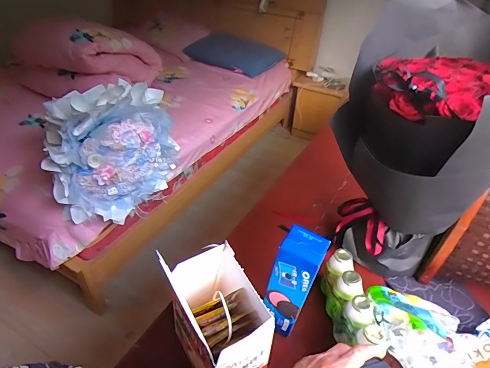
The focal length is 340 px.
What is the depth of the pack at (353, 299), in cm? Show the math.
Edges: (335, 250), (372, 344)
Physical size ≈ 15.4 cm
Apparent size = √((372 - 335)² + (344 - 250)²) = 101 px
Depth = focal length × physical size / apparent size = 340 × 15.4 / 101 = 51.8 cm
